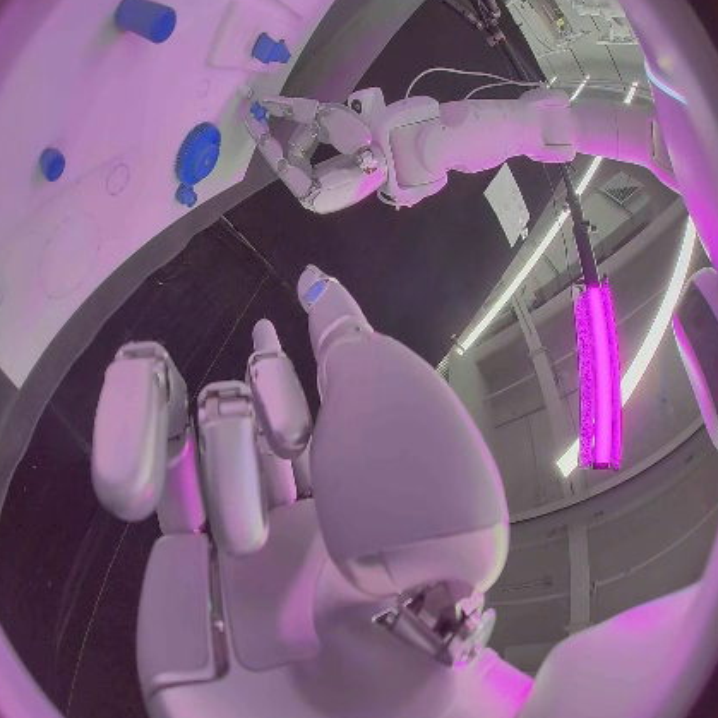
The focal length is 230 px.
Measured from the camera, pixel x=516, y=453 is 211 centimeters away.
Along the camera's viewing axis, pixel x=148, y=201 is 15 centimeters out.
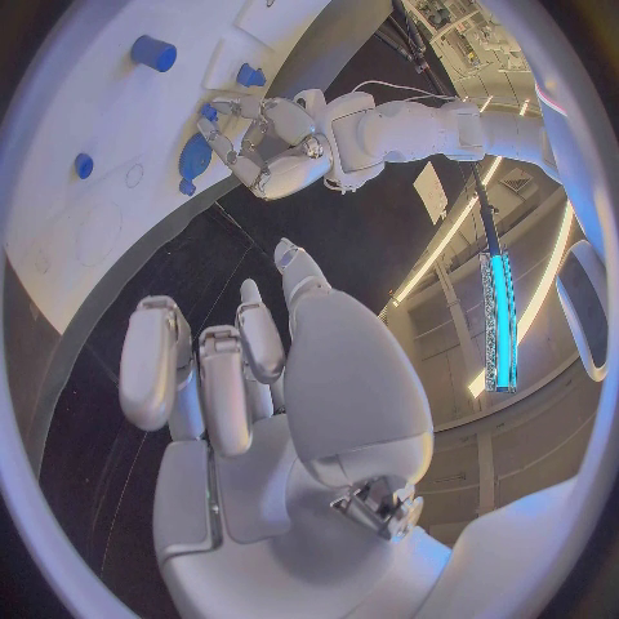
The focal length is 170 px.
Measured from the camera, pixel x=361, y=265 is 107 centimeters away.
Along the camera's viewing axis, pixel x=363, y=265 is 107 centimeters out.
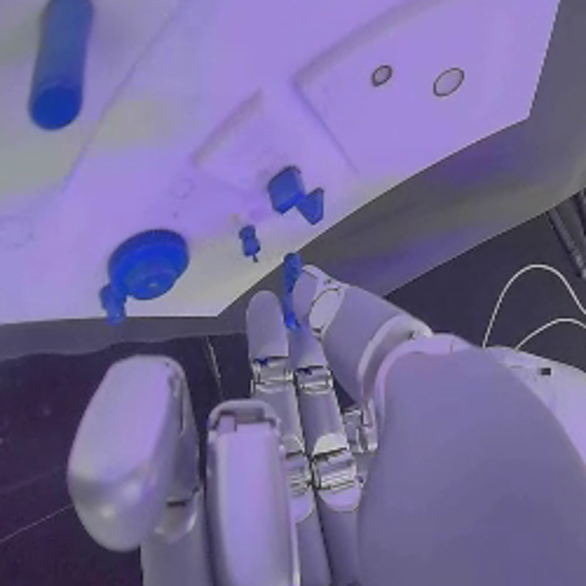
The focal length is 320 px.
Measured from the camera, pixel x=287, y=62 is 15 centimeters away.
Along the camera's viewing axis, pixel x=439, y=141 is 25 centimeters out.
